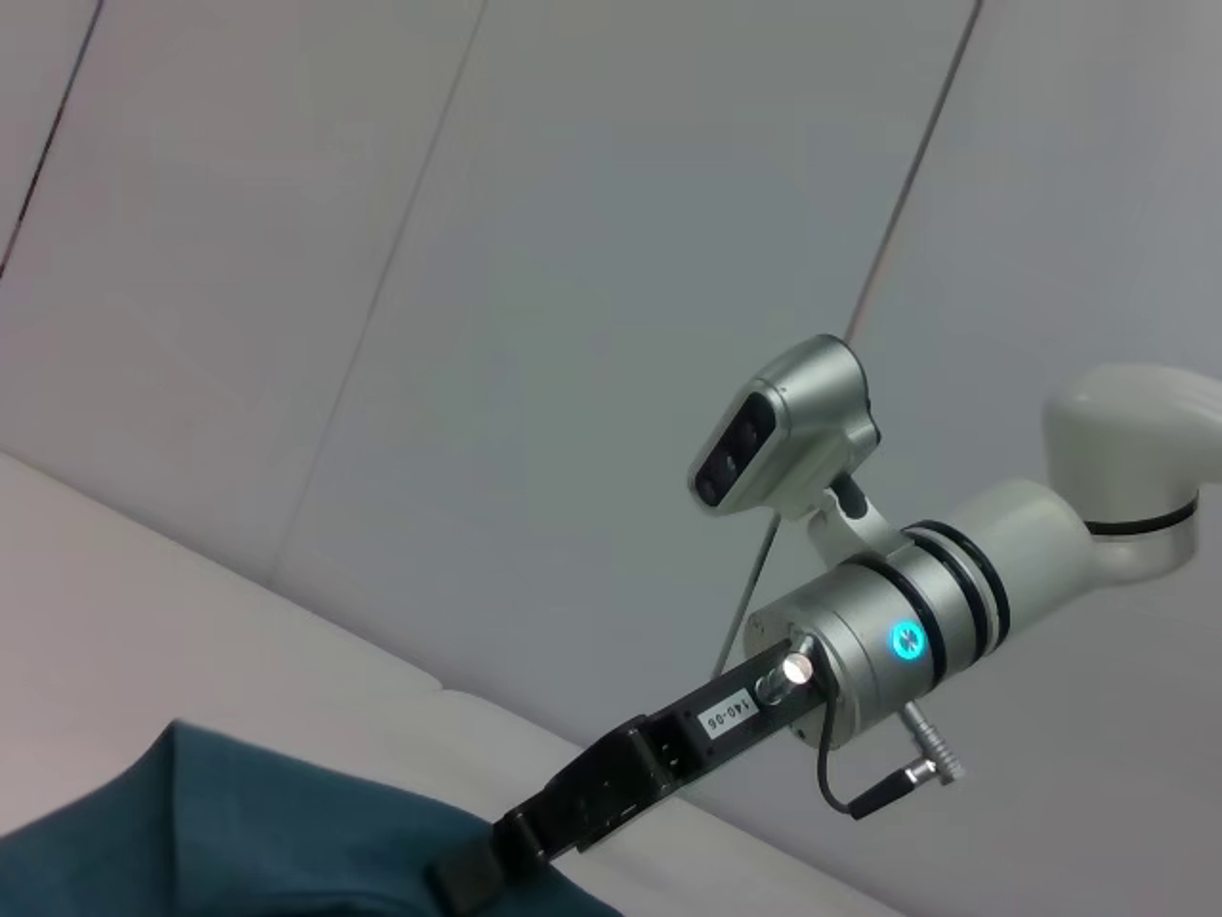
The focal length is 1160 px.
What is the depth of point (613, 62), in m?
0.94
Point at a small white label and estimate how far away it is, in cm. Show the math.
Location: (736, 707)
Opposite edges: (705, 727), (751, 700)
Apparent size = sqrt((751 - 705)^2 + (727 - 700)^2) = 53 px
True size: about 2.1 cm
Distance from the camera = focal length * true size / apparent size = 1160 * 2.1 / 53 = 46.0 cm
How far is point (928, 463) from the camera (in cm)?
82.2
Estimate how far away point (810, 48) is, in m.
0.88
